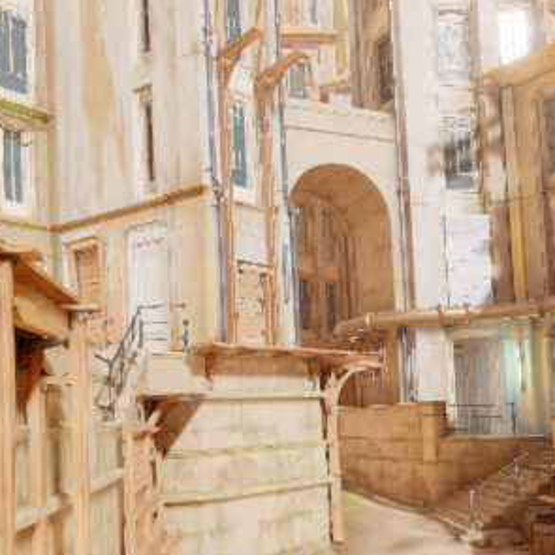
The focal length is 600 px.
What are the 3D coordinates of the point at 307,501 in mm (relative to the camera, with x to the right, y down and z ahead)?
(739, 5582, 14294)

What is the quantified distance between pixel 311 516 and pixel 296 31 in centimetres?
3186

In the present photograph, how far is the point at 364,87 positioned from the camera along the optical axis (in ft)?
83.1

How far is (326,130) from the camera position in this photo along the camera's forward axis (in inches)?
845

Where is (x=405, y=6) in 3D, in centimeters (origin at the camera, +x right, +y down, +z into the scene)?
(427, -905, 2341)

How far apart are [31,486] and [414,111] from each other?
802 inches

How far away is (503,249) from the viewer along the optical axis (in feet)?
71.4

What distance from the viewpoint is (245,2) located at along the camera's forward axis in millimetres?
20064

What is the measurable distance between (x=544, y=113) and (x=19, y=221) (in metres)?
17.4

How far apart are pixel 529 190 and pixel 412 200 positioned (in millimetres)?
3810

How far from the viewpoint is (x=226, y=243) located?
16980 millimetres

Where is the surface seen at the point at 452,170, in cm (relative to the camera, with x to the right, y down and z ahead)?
(602, -350, 2278)

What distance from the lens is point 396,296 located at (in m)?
21.3

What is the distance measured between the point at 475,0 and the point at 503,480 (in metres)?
16.7

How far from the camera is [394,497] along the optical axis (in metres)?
19.6

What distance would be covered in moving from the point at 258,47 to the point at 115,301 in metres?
8.72

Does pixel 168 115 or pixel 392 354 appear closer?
pixel 168 115

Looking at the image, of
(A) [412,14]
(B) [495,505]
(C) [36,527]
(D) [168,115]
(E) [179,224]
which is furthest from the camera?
(A) [412,14]

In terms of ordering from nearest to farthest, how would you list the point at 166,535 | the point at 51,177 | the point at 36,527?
the point at 36,527
the point at 166,535
the point at 51,177

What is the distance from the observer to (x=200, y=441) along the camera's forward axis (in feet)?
41.1

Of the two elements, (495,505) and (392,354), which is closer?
(495,505)

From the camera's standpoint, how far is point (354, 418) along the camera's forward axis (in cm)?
2190

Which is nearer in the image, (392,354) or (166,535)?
(166,535)
